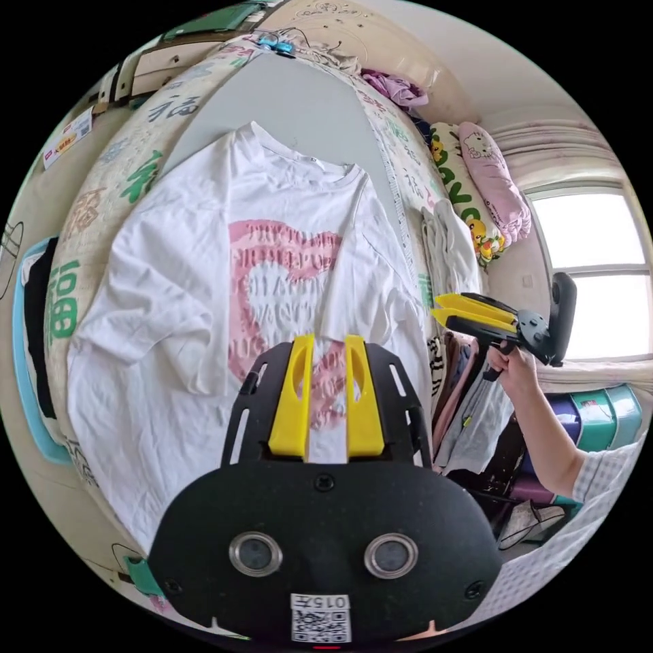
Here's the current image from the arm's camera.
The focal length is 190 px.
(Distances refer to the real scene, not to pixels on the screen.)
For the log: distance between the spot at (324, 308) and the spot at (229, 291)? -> 9.9 centimeters
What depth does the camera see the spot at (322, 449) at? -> 19.2 centimeters
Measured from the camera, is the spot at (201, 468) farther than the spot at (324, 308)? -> nope
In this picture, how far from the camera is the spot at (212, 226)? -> 14.2 centimeters
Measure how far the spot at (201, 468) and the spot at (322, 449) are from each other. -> 12.8 centimeters
